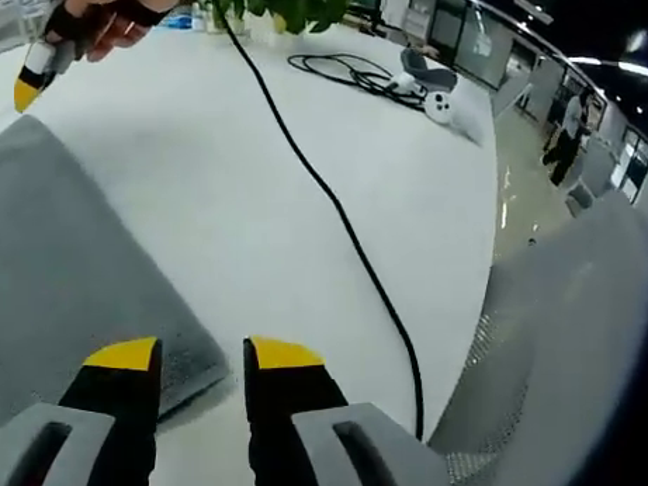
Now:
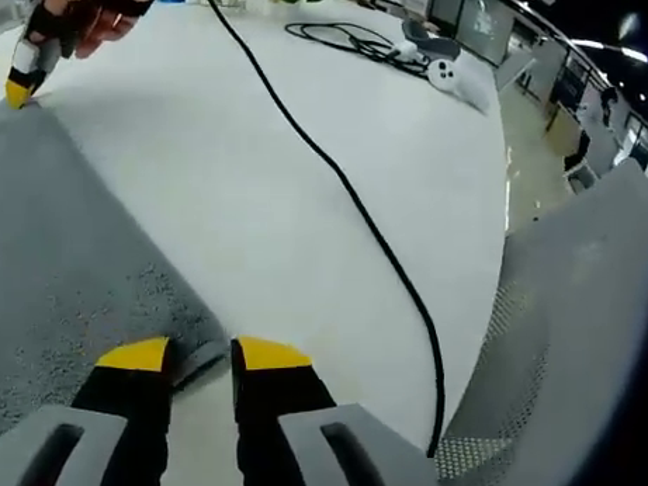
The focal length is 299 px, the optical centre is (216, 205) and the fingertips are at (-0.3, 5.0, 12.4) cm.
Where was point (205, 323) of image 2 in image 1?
[205, 348]
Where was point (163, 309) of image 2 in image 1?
[166, 332]
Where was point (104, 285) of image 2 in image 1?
[110, 311]
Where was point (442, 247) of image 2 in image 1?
[427, 279]
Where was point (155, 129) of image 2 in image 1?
[162, 162]
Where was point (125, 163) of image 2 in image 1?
[132, 192]
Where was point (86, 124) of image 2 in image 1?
[94, 153]
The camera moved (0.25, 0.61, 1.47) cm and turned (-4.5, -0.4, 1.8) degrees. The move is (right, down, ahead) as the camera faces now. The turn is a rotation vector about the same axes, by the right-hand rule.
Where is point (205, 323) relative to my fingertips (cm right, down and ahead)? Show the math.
Same point in image 1: (205, 348)
Lens distortion: small
Without the rotation = (205, 348) rotated by (4.5, 0.4, -1.8) degrees = (211, 320)
Shift in x = 211 - 205 = 6 px, too small to triangulate
Depth: about 13.1 cm
Right of the camera: about -0.5 cm
Down from the camera: about 5.5 cm
From the fingertips = (right, down, depth) - fingertips = (-0.5, 5.5, 13.1) - (-0.3, 5.0, 12.4) = (-0.2, 0.5, 0.7) cm
Is that point where the fingertips would close? maybe
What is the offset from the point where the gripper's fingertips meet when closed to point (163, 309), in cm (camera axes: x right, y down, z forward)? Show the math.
Same point in image 1: (166, 332)
Lens distortion: too large to triangulate
Depth: about 13.7 cm
Right of the camera: about -2.5 cm
Down from the camera: about 5.0 cm
From the fingertips = (right, down, depth) - fingertips = (-2.5, 5.0, 13.7) - (-0.3, 5.0, 12.4) = (-2.2, 0.0, 1.3) cm
Is that point where the fingertips would close? maybe
